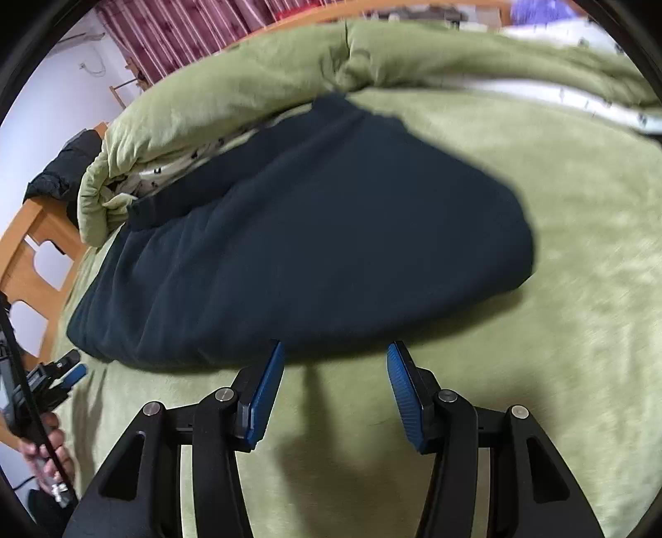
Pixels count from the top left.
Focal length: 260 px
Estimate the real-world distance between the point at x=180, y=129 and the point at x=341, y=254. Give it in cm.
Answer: 51.2
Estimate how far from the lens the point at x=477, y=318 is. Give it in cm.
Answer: 13.0
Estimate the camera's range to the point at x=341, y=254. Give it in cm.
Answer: 14.6
